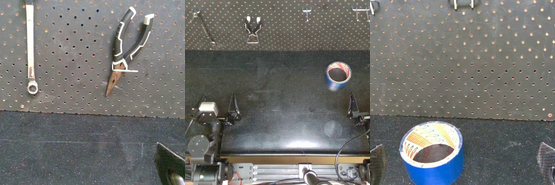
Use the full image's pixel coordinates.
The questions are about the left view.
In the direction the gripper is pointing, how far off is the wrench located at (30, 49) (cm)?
Approximately 24 cm.
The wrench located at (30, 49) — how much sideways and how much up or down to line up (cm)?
9 cm left; 1 cm up.
